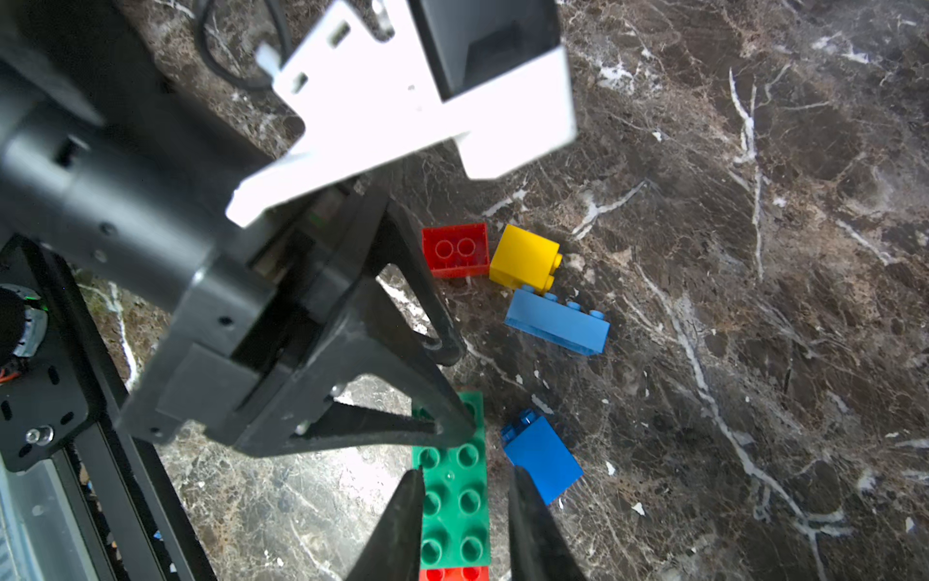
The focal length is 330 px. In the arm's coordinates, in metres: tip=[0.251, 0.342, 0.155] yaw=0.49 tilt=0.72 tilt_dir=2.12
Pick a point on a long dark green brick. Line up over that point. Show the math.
Long dark green brick: pixel (455, 482)
Going straight down, the gripper lands at: (466, 457)
Gap right in the image ≈ -0.005 m
Gap up in the image ≈ -0.010 m
Image right, in the arm's axes = (cos(yaw), sin(yaw)) = (cos(0.49), sin(0.49)) = (0.882, 0.471)
Image up, in the arm's axes = (-sin(yaw), cos(yaw)) = (-0.471, 0.882)
Move = gap right × image right + gap up × image up = -0.005 × (0.882, 0.471) + (-0.010) × (-0.471, 0.882) = (0.000, -0.011) m
Target = tip + move = (0.251, 0.342) + (0.000, -0.011) = (0.251, 0.331) m
Distance to move = √(0.000² + (-0.011)²) = 0.011 m
Already lined up (within 0.02 m)? 0.011 < 0.02, so yes
